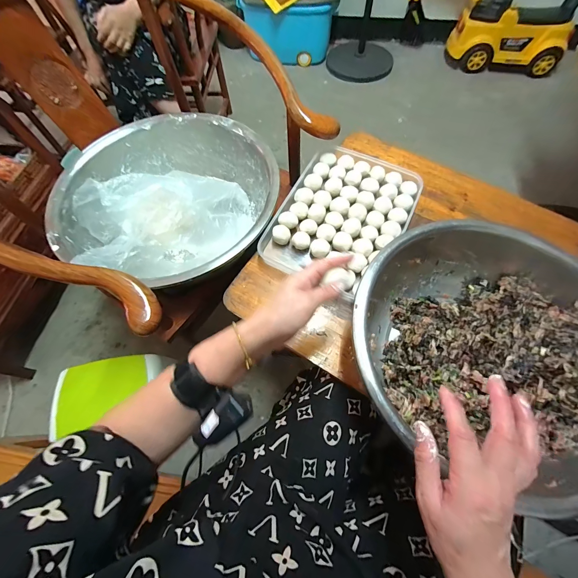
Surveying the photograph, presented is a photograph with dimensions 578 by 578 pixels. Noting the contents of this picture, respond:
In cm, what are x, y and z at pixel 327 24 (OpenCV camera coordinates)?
(21.1, -146.0, 156.6)

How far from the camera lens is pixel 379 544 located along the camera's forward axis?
0.407m

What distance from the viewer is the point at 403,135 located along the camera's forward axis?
4.783 ft

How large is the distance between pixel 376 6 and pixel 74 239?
1.968 meters

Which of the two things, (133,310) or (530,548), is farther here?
(530,548)

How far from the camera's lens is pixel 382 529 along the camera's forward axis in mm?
421

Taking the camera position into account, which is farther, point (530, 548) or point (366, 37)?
point (366, 37)

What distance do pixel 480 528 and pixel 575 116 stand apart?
2109mm

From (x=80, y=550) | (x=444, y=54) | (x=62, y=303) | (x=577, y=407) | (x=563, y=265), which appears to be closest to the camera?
(x=80, y=550)

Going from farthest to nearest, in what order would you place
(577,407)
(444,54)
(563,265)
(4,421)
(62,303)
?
1. (444,54)
2. (62,303)
3. (4,421)
4. (563,265)
5. (577,407)

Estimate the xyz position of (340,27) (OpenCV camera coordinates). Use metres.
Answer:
(0.318, -1.625, 1.765)

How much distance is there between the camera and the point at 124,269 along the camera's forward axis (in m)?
0.533

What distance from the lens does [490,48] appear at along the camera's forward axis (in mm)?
1598

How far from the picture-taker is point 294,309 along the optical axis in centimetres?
29.8

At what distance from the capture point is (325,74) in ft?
5.508

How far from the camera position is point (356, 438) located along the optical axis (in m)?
0.463

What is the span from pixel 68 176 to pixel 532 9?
229.9 centimetres

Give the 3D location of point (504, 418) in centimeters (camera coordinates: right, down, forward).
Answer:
(18.7, 11.2, 24.6)

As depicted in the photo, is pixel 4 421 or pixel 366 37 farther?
pixel 366 37

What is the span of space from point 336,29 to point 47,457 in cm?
239.3

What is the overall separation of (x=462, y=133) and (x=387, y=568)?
1.781m

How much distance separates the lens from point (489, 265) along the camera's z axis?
1.825 ft

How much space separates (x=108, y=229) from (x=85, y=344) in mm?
605
